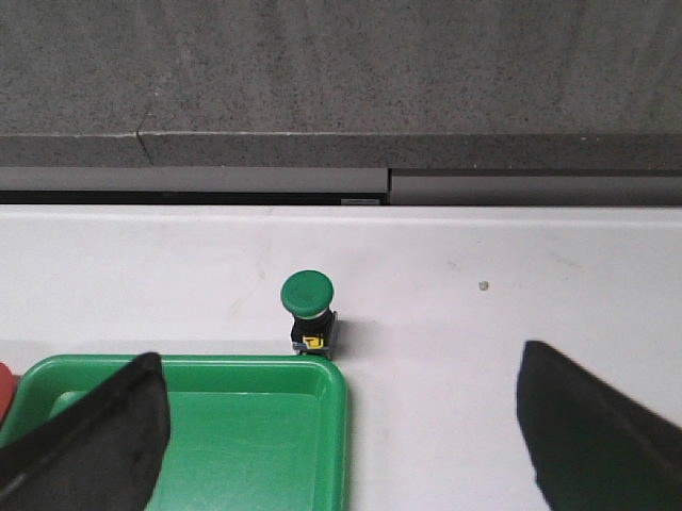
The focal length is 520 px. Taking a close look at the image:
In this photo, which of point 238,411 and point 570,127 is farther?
point 570,127

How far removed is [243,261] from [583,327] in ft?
0.979

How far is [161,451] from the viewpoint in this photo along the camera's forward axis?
4.31 inches

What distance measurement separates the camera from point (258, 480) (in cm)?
36.9

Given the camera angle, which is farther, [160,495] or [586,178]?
[586,178]

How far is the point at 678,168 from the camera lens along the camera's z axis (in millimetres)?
448

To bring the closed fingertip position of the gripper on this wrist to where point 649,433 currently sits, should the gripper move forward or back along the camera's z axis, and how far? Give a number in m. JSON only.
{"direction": "back", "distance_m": 0.040}

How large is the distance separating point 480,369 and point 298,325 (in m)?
0.146

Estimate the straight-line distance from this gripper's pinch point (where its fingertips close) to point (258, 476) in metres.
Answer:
0.292

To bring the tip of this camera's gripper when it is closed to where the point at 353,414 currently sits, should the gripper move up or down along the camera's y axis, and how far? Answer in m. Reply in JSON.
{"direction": "down", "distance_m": 0.096}

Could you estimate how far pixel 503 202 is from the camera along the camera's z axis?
20.42 inches

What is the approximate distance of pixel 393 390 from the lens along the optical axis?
40.4 centimetres

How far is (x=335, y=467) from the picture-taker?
1.143 ft

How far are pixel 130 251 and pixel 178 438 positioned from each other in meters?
0.199

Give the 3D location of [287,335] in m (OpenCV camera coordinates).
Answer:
(-0.042, 0.077, 0.437)

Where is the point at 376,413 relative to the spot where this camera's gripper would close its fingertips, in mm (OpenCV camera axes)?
(26, 95, 277)

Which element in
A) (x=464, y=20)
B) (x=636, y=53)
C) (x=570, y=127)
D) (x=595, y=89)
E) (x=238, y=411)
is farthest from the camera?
(x=464, y=20)

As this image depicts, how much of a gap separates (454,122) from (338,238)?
149mm

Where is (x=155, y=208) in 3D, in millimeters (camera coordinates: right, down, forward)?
(-189, -36, 545)

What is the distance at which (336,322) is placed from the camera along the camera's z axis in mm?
423

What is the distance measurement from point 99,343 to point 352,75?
33.1 cm

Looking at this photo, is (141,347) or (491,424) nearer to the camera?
(491,424)

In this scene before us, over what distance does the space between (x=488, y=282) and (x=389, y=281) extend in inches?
3.38

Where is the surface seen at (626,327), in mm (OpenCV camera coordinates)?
(230, 67, 423)

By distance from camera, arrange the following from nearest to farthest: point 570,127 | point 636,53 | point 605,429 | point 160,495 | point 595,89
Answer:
point 605,429 < point 160,495 < point 570,127 < point 595,89 < point 636,53

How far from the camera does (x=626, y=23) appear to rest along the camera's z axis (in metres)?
0.530

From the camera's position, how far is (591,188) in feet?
1.624
